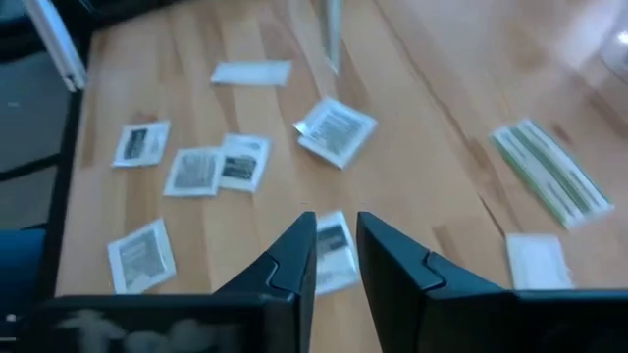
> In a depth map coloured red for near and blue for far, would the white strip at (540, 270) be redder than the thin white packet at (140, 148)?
Yes
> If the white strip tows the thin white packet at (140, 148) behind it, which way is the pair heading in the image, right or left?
Right
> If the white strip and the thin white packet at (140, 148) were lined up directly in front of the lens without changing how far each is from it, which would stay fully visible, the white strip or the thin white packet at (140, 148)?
The white strip
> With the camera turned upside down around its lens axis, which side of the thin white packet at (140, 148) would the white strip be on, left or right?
Left
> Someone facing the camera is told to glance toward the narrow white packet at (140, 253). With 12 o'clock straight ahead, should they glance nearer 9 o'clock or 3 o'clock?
3 o'clock
